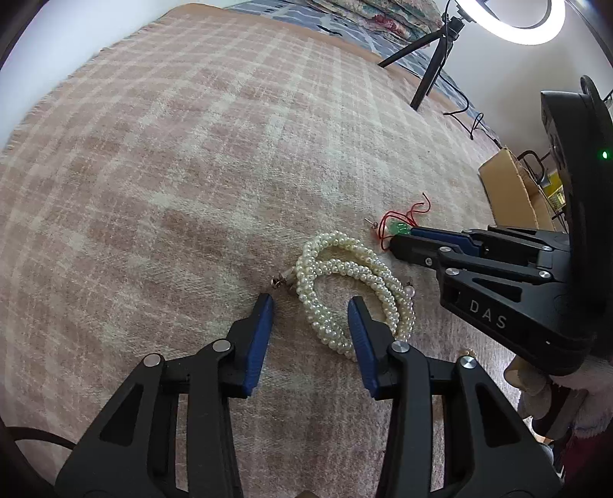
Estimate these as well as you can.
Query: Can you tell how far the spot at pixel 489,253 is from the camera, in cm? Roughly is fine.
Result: approx. 13 cm
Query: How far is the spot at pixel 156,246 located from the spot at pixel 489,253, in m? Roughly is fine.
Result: approx. 0.20 m
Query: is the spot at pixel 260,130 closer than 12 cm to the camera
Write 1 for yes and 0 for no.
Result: 0
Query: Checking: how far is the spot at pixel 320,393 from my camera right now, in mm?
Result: approx. 104 mm
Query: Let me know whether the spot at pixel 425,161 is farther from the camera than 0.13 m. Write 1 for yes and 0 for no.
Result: 1
